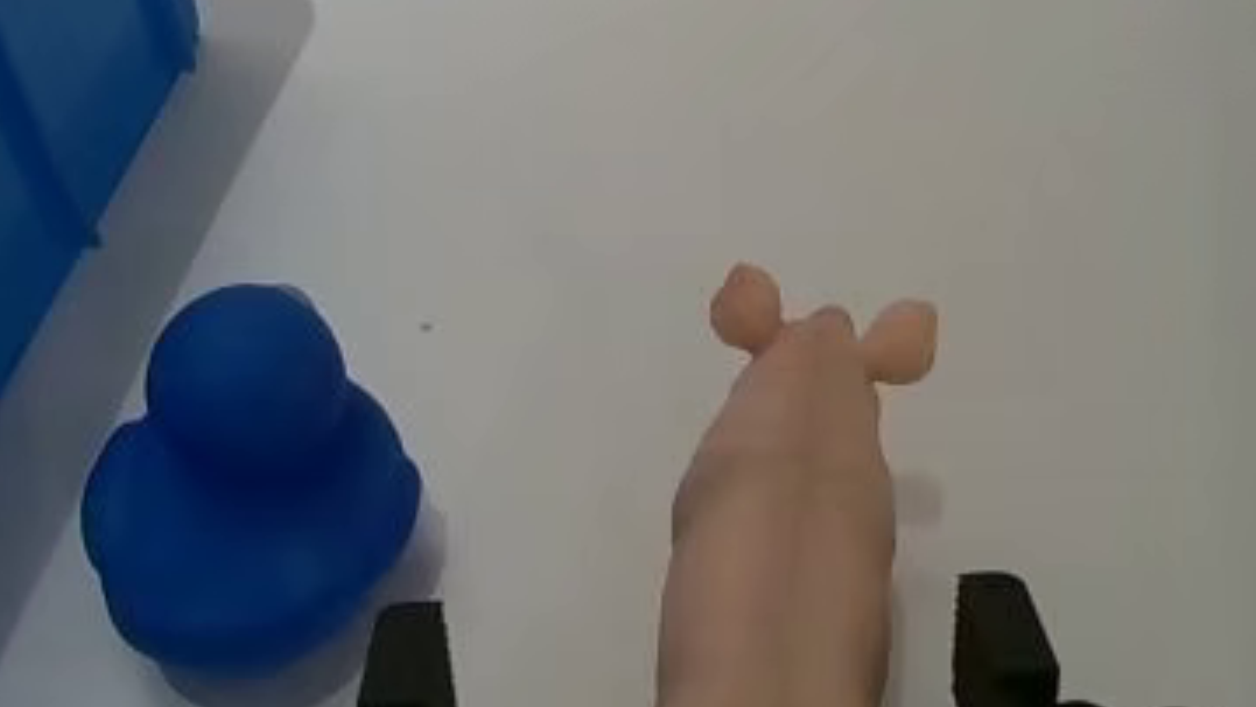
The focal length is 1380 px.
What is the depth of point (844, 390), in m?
0.19
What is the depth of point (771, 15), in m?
0.30
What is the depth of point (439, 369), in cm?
23.5
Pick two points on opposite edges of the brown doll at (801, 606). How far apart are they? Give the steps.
Real span ≈ 2.9 cm
Opposite edges: (665, 587), (890, 619)
Span in the image = √((890 - 665)² + (619 - 587)²) = 227 px
